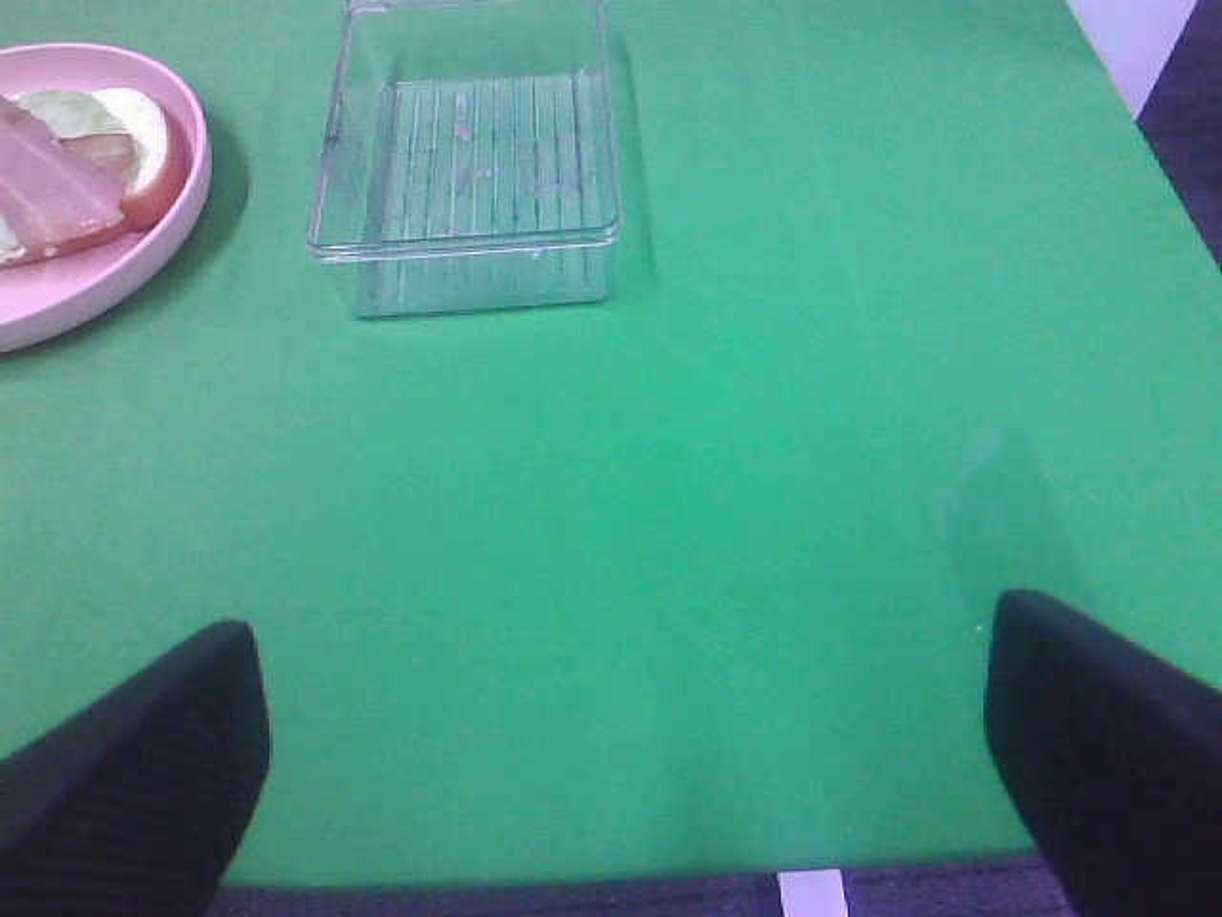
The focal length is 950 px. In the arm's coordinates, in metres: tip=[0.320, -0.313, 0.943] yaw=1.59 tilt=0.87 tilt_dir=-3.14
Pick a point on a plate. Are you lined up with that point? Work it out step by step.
Plate: at (58, 295)
Going straight down, the gripper lands at: (583, 849)
Offset right in the picture ≈ -0.240 m
Offset up in the picture ≈ 0.237 m
Picture right, in the arm's axes = (cos(yaw), sin(yaw)) = (cos(1.59), sin(1.59)) = (-0.019, 1.000)
Picture up, in the arm's axes = (-sin(yaw), cos(yaw)) = (-1.000, -0.019)
Move = offset right · picture right + offset up · picture up = -0.240 · (-0.019, 1.000) + 0.237 · (-1.000, -0.019) = (-0.232, -0.245) m
Target = tip + move = (0.320, -0.313) + (-0.232, -0.245) = (0.088, -0.558) m
Length of the move = √((-0.232)² + (-0.245)²) = 0.337 m
Lined up (within 0.02 m)? 0.337 ≥ 0.02, so no
